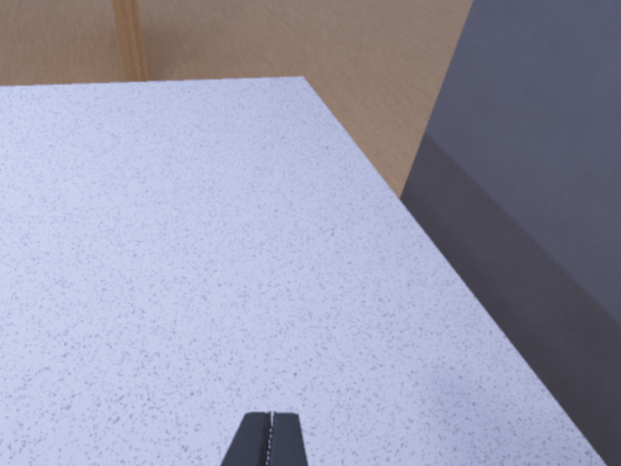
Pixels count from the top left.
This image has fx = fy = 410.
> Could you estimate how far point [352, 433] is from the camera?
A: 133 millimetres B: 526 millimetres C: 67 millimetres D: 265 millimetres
D
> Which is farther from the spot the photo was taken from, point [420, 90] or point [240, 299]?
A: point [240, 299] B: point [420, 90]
B
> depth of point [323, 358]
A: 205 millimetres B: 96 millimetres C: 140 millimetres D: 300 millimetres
D
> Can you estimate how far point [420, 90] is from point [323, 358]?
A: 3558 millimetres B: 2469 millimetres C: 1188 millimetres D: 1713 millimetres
B
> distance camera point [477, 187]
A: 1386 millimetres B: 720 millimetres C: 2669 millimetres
B
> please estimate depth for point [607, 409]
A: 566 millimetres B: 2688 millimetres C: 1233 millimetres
A
